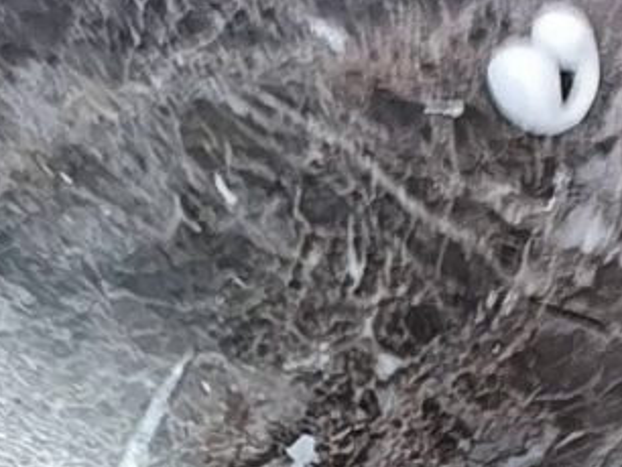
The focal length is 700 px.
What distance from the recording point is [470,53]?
14.7 centimetres

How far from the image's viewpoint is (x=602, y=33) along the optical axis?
14.7 cm

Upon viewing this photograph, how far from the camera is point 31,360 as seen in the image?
0.468 feet

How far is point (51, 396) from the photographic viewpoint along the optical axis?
0.142m

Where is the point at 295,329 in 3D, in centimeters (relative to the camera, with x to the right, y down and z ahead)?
(-0.3, 2.0, 14.3)

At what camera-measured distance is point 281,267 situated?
0.144 metres

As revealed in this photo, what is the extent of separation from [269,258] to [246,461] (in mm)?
43

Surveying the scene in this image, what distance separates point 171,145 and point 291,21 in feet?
0.123

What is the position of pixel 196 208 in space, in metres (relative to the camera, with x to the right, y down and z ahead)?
(-0.024, -0.005, 0.145)

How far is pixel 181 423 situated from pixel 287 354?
2.7cm

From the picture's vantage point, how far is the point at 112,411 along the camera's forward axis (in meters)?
0.142

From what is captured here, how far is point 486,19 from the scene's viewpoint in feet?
0.483

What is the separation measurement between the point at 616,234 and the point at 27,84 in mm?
136

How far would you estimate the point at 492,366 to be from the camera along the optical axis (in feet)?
0.469

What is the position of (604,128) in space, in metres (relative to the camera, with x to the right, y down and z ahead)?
(0.066, -0.023, 0.146)

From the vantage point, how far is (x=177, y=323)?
0.470 ft

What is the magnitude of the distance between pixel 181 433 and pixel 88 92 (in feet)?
0.254

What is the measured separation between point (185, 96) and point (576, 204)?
0.288 feet
